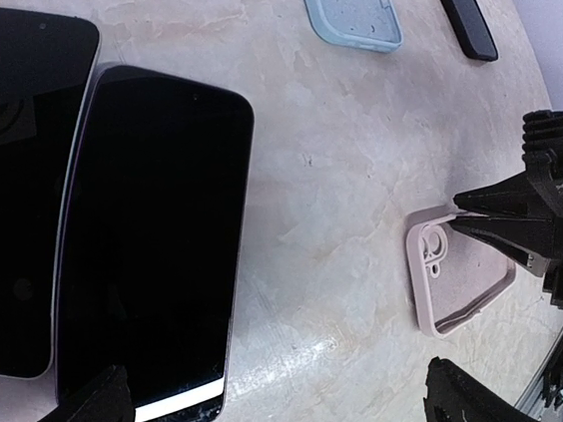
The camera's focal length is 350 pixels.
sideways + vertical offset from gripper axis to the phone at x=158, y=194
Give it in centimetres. left 4.6 centimeters / up 3.5 centimeters
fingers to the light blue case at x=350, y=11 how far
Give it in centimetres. 22.2 centimeters
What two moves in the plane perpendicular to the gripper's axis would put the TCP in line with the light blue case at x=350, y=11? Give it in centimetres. right 5.1 centimeters / up 11.7 centimeters
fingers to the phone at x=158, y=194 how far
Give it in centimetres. 8.3 centimeters
